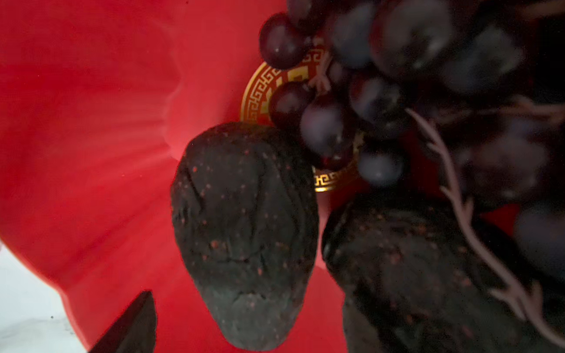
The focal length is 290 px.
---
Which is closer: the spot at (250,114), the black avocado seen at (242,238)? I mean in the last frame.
the black avocado seen at (242,238)
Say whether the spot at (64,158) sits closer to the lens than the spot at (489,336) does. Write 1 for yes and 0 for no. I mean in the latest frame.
0
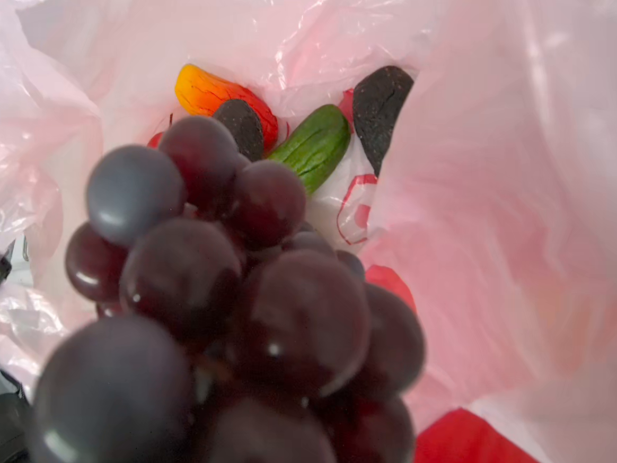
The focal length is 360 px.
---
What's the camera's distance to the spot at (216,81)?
about 309mm
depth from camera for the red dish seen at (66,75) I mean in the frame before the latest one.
about 102mm
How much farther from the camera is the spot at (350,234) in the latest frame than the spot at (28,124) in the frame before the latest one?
218mm
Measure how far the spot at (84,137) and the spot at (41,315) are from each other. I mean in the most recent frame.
about 90mm
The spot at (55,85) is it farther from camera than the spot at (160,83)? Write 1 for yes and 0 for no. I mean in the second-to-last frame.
0
